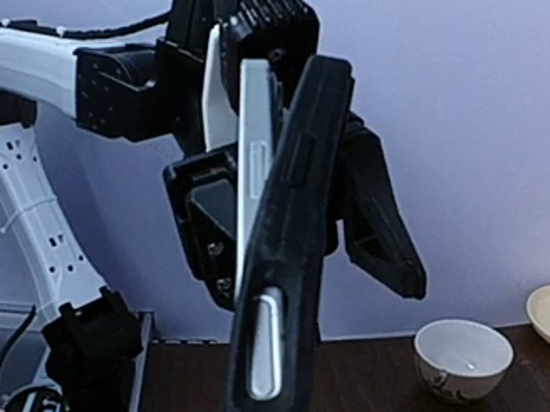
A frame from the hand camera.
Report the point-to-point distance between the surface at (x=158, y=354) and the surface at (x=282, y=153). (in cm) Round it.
64

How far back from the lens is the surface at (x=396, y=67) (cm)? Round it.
68

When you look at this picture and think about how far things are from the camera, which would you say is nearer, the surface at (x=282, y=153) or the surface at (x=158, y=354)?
surface at (x=282, y=153)

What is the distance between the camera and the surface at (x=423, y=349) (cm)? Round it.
64

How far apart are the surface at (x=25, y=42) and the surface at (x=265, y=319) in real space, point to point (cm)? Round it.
42

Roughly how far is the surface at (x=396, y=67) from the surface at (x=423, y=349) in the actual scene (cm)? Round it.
34

